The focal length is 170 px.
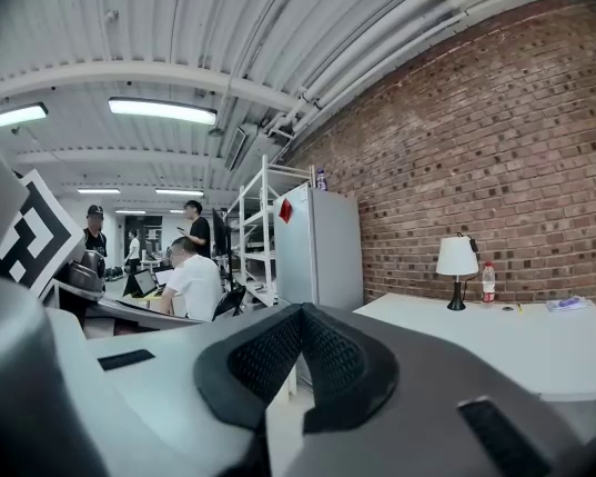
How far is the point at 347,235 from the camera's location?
4.051 ft

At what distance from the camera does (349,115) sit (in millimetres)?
1371

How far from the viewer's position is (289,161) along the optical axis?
238.0 cm

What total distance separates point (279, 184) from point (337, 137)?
849mm

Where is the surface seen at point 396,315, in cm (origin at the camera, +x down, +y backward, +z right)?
(39.6, -74.5, 48.9)

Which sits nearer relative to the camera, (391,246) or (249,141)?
(391,246)

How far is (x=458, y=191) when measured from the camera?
734mm

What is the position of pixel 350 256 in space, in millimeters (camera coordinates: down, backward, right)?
(138, -1236, 392)

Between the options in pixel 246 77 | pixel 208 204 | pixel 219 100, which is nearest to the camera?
pixel 246 77

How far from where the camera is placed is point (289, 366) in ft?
0.321

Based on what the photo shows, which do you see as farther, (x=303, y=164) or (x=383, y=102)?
(x=303, y=164)

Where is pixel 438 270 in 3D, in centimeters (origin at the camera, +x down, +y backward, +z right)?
(17.8, -68.6, 69.6)

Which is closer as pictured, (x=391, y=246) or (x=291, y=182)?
(x=391, y=246)

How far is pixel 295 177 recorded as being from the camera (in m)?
1.749

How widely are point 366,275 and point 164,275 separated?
1.924 m

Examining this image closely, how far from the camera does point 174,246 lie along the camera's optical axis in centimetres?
126.9

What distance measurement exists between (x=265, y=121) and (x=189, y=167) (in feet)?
7.221

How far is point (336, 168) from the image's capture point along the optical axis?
157.8 centimetres

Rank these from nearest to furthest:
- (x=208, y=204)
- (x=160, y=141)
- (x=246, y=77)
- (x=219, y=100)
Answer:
(x=246, y=77), (x=219, y=100), (x=160, y=141), (x=208, y=204)

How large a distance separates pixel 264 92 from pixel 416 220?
1.922 m

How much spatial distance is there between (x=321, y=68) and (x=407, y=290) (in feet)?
7.102

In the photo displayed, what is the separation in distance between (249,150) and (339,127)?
1416 millimetres

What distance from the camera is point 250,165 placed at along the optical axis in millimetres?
2796
